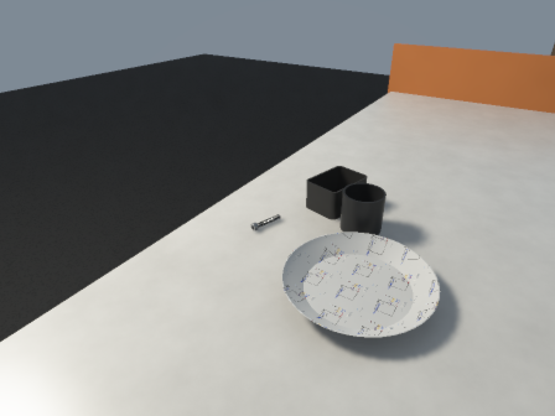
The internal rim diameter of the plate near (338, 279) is 192 mm.
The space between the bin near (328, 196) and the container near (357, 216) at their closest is 10 mm.
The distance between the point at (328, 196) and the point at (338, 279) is 162 mm.
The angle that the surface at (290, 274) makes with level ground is 38°.
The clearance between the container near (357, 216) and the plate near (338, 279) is 18 mm.
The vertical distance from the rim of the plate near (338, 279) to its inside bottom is 20 mm.
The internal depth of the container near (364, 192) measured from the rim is 61 mm.
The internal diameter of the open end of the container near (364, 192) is 60 mm.
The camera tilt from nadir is 60°.
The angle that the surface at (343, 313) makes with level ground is 0°.
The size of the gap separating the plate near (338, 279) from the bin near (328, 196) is 72 mm.
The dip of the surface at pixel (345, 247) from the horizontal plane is 35°.
